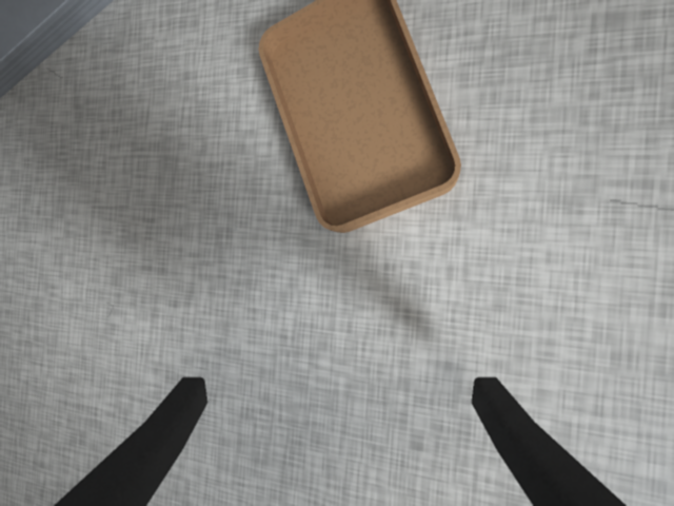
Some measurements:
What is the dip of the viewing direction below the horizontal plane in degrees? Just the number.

75

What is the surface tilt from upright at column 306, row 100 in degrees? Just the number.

90

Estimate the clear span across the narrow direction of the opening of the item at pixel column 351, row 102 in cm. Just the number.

4.9

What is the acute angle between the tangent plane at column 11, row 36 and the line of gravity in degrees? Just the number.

90

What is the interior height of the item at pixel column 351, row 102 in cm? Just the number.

0.8

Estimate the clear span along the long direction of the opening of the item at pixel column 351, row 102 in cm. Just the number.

7.9

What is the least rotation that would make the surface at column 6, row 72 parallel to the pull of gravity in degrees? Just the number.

0

